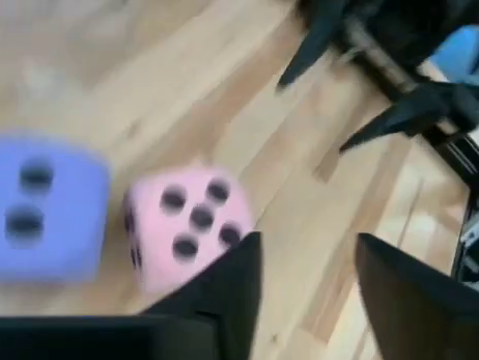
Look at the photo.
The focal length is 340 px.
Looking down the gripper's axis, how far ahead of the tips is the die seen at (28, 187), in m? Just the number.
0.081
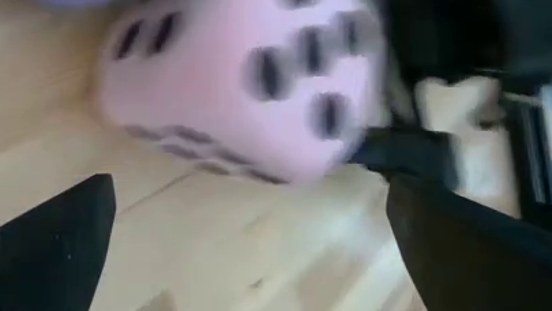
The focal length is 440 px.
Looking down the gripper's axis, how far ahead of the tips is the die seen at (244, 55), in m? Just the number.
0.040
